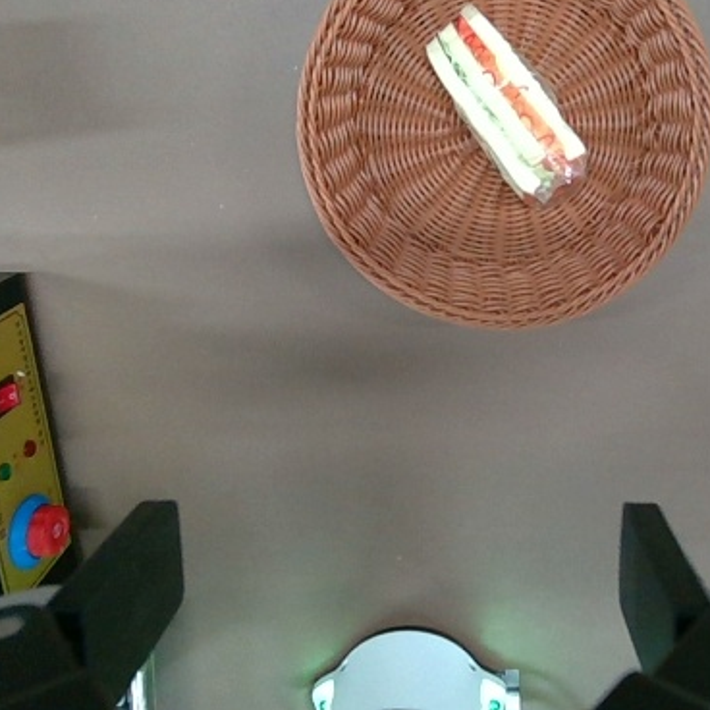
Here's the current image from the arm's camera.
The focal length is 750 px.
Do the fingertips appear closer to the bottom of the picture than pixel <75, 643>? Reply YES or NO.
NO.
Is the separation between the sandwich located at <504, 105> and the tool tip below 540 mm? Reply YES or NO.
YES
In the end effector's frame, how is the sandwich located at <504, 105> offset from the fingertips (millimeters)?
Shift 41 mm to the right, 106 mm up and 339 mm forward.
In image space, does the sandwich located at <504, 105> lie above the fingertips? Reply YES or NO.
YES.
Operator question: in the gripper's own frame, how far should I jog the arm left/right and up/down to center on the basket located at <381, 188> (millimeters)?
The in-plane displacement from the gripper axis to the basket located at <381, 188> amounts to 48 mm to the left and 49 mm up.
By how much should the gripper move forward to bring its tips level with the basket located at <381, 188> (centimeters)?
I'd say 43 cm.
